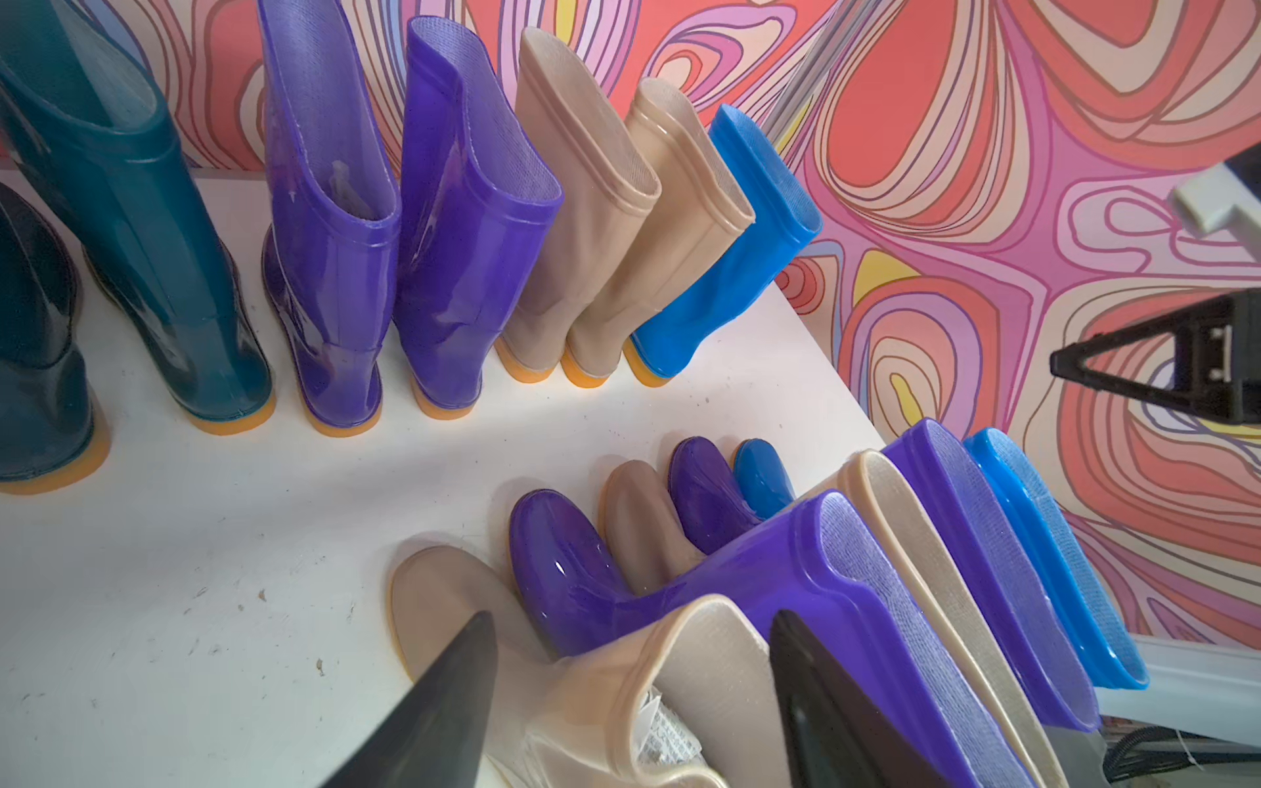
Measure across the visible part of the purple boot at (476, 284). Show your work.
Physical size ≈ 26.5 cm
Edges: (471, 408), (488, 57)
Size in the image = sqrt((488 - 471)^2 + (408 - 57)^2) = 351 px
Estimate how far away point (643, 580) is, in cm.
40.3
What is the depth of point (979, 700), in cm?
20.2
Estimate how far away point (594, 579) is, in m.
0.357
